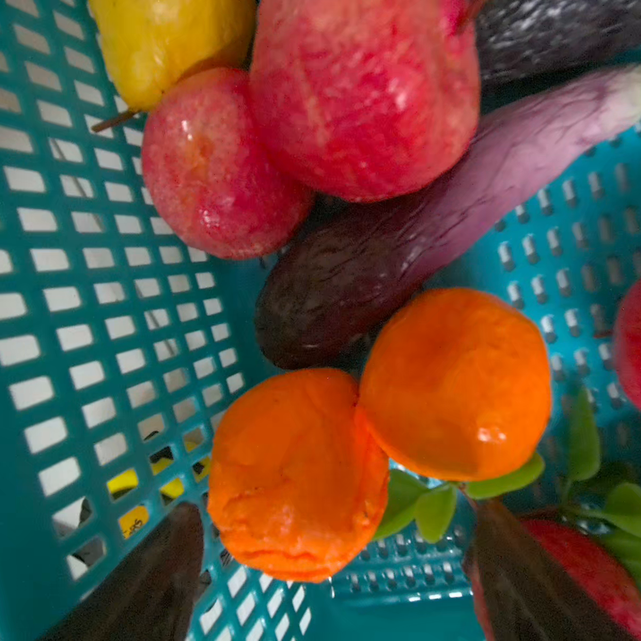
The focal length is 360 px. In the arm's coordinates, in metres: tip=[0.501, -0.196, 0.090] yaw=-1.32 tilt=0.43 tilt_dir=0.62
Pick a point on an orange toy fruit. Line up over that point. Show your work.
Orange toy fruit: pixel (299, 473)
Spot straight below the gripper: (339, 513)
Error right in the picture ≈ -0.011 m
Error up in the picture ≈ 0.009 m
Picture right, in the arm's axes = (cos(yaw), sin(yaw)) = (cos(-1.32), sin(-1.32)) = (0.248, -0.969)
Picture up, in the arm's axes = (-sin(yaw), cos(yaw)) = (0.969, 0.248)
Move = error right · picture right + error up · picture up = -0.011 · (0.248, -0.969) + 0.009 · (0.969, 0.248) = (0.006, 0.013) m
Goal = tip + move = (0.501, -0.196) + (0.006, 0.013) = (0.507, -0.183) m
Length of the move = √(0.006² + 0.013²) = 0.014 m
Lined up before moving (within 0.02 m)? 0.014 < 0.02, so yes
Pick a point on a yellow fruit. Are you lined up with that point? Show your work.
Yellow fruit: pixel (164, 41)
Spot straight below the gripper: (339, 513)
Error right in the picture ≈ -0.057 m
Error up in the picture ≈ 0.130 m
Picture right, in the arm's axes = (cos(yaw), sin(yaw)) = (cos(-1.32), sin(-1.32)) = (0.248, -0.969)
Picture up, in the arm's axes = (-sin(yaw), cos(yaw)) = (0.969, 0.248)
Move = error right · picture right + error up · picture up = -0.057 · (0.248, -0.969) + 0.130 · (0.969, 0.248) = (0.112, 0.087) m
Goal = tip + move = (0.501, -0.196) + (0.112, 0.087) = (0.613, -0.109) m
Length of the move = √(0.112² + 0.087²) = 0.142 m
Lined up (within 0.02 m)? 0.142 ≥ 0.02, so no
